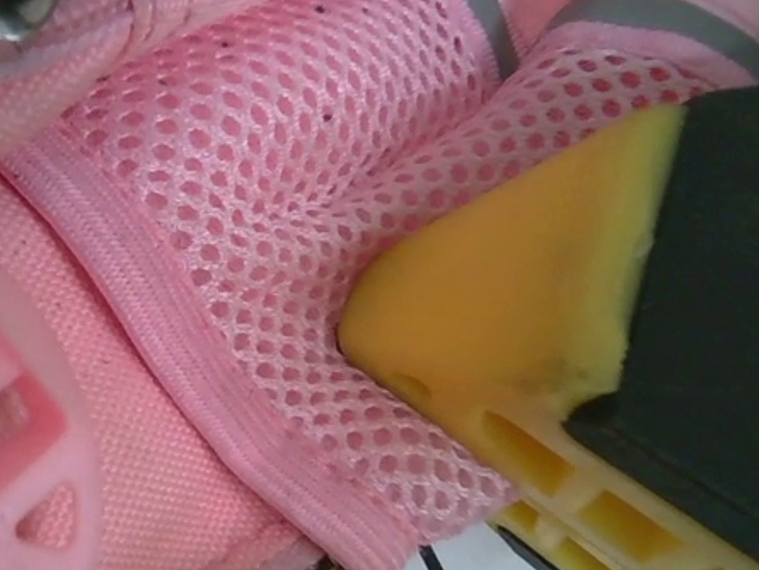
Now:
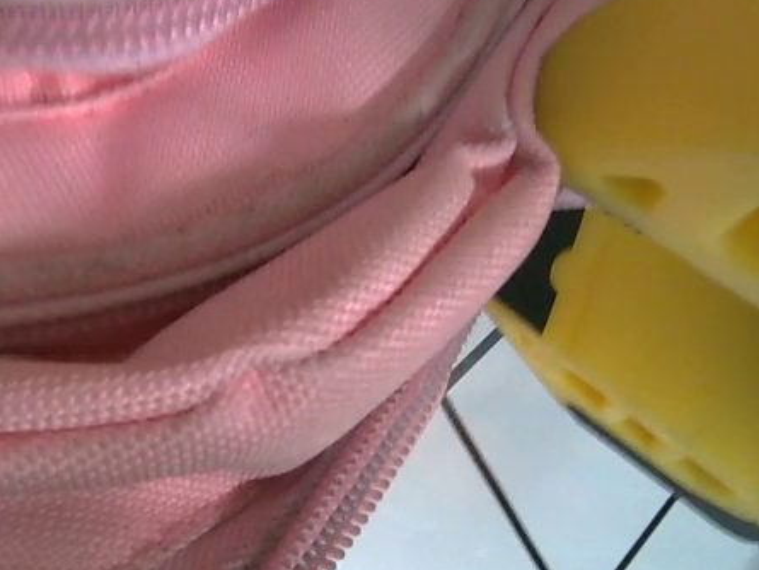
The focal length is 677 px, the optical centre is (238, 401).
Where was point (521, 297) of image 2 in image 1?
moved
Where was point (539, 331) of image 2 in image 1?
moved
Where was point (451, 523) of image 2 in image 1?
out of view
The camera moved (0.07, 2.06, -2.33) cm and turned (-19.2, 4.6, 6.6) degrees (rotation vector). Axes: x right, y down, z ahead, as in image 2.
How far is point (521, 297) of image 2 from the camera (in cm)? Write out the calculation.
Same point in image 1: it moved, so can't triangulate
Depth by eye ≈ 11.2 cm
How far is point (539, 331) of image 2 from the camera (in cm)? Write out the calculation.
Same point in image 1: it moved, so can't triangulate
Depth by eye ≈ 11.0 cm
